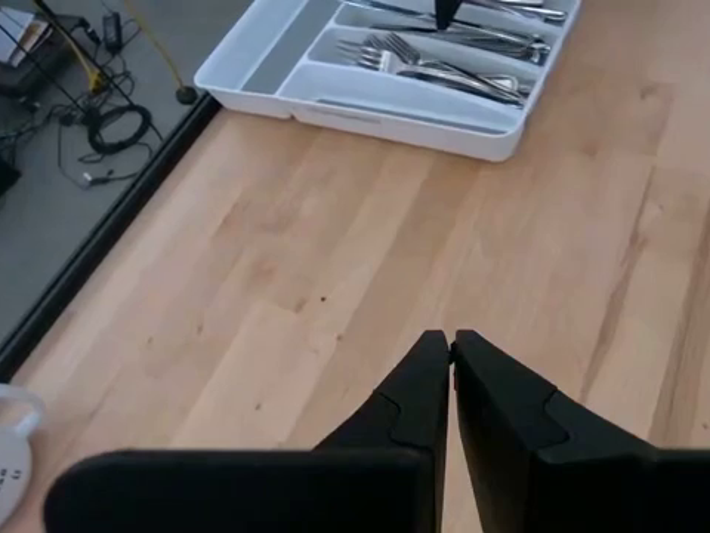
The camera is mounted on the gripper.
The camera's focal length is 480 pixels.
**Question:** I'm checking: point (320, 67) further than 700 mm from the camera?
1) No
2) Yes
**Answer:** 1

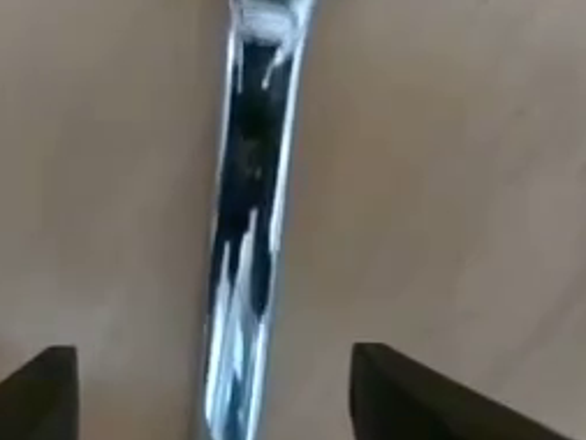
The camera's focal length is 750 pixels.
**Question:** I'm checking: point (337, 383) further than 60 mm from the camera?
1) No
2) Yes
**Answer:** 2

